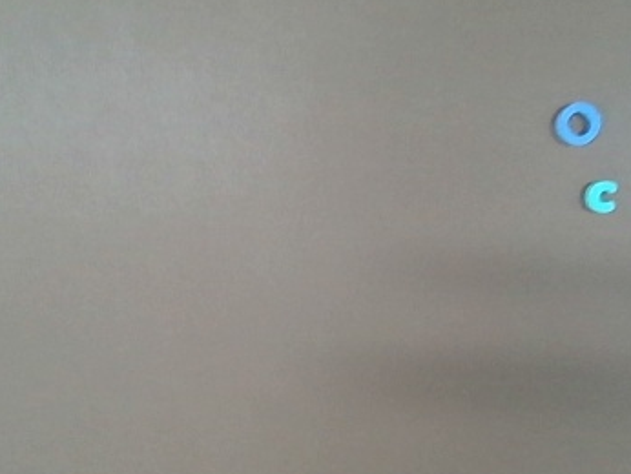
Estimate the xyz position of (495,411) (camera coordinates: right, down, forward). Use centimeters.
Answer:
(14.8, 14.4, 57.4)

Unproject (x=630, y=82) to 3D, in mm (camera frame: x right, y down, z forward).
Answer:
(244, -119, 550)

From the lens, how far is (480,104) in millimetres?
553

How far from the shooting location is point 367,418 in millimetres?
576

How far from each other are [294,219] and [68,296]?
193mm

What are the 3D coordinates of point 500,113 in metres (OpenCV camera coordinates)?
(0.144, -0.095, 0.553)

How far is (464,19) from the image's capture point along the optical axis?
548 millimetres

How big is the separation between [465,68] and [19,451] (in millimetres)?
478

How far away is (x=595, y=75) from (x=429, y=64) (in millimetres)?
129

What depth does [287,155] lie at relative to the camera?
558 mm

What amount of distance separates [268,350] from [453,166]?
8.19 inches

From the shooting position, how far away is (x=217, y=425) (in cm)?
57.8

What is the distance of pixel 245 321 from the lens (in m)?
0.570

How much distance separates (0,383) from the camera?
1.895 feet

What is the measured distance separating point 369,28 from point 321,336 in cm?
24.4

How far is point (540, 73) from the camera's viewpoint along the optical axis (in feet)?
1.806

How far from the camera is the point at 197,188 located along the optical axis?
56.2 centimetres

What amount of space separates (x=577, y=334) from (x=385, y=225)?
0.591ft
